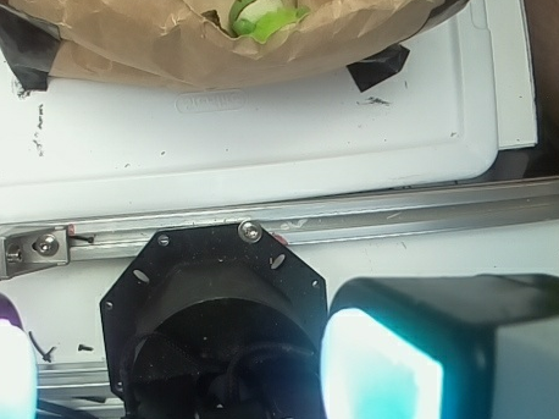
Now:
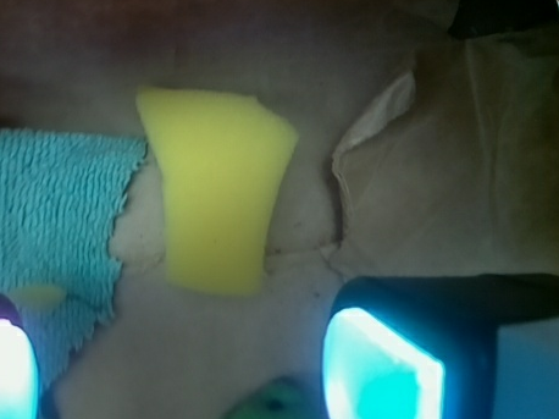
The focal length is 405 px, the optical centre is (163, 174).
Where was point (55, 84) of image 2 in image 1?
out of view
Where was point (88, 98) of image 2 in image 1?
out of view
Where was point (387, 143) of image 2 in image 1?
out of view
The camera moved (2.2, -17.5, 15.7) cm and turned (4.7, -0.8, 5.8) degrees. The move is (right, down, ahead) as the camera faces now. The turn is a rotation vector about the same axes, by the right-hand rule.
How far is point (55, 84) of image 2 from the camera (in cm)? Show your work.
In image 1: out of view, so can't triangulate
Depth by eye ~ 12.9 cm
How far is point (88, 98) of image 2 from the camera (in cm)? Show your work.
In image 1: out of view, so can't triangulate
Depth by eye ~ 13.0 cm
